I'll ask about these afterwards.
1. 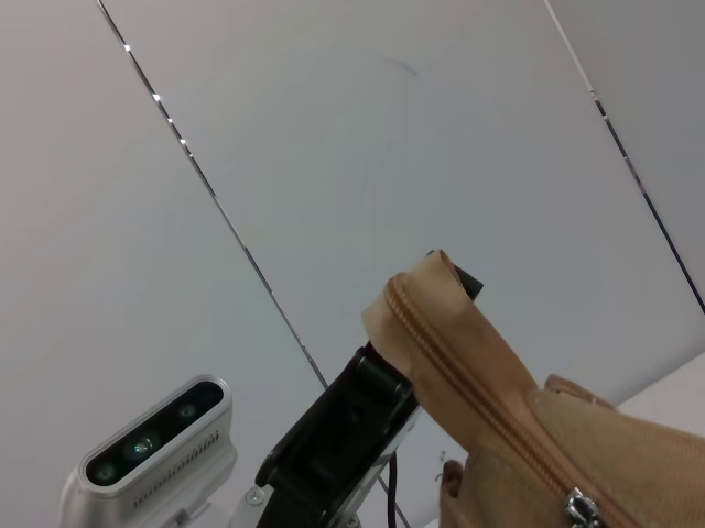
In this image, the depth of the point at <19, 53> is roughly 25.1 inches.
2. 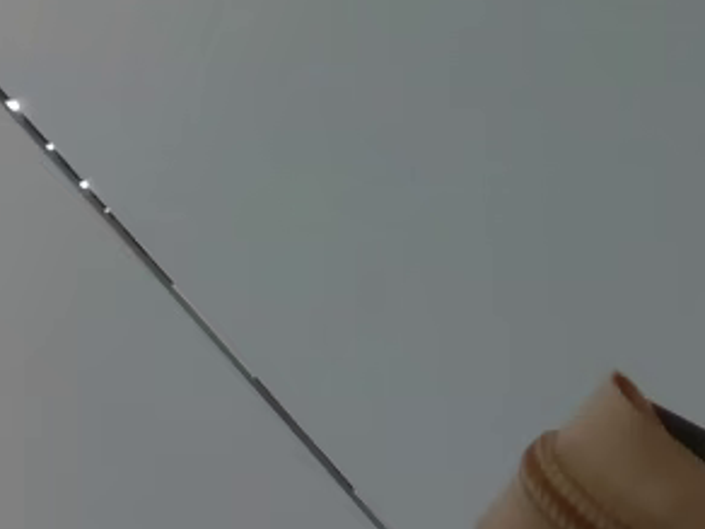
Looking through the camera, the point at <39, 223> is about 27.4 inches away.
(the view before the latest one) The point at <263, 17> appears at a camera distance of 26.2 inches.
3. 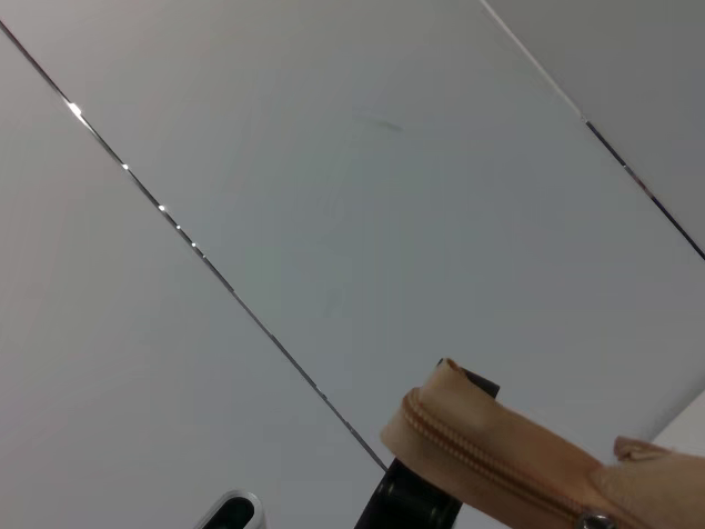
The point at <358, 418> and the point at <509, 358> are 6.6 inches apart.
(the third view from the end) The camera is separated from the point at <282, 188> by 26.7 inches.
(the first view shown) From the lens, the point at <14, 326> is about 25.8 inches away.
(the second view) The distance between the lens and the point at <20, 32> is 27.5 inches.
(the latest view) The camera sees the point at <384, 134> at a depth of 27.5 inches.
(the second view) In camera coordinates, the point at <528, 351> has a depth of 27.5 inches.
